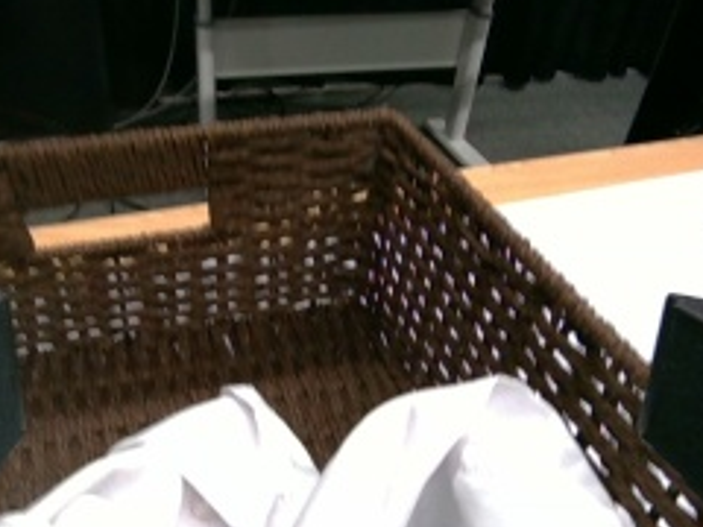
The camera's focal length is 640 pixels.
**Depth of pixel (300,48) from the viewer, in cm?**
~162.6 cm

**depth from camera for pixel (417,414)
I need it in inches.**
~7.0 in

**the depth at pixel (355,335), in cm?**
~33.3 cm

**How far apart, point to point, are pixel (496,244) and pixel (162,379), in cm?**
~16.5 cm

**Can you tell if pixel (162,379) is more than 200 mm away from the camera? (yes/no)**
yes

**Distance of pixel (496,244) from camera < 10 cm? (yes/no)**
no

